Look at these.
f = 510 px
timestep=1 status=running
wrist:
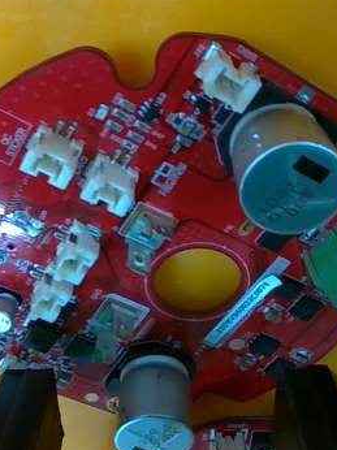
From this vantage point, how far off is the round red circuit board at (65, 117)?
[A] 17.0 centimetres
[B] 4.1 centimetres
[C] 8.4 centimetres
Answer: C
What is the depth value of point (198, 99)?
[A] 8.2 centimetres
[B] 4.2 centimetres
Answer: A
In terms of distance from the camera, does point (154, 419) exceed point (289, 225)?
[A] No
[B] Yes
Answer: B
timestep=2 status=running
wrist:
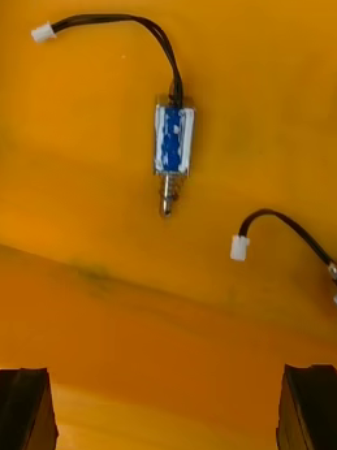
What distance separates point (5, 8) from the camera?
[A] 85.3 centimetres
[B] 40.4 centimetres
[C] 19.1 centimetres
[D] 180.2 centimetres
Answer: C
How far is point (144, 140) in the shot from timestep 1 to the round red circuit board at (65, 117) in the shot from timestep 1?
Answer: 1.4 centimetres
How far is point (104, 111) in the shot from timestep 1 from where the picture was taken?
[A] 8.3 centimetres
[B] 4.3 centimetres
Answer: A
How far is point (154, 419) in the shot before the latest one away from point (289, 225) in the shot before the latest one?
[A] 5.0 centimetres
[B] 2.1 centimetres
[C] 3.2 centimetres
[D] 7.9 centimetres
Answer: A
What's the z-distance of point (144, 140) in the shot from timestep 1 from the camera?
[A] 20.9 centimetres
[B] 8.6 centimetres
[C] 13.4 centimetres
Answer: B
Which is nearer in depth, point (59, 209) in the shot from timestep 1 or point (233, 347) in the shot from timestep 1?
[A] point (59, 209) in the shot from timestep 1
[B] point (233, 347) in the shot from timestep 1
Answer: A
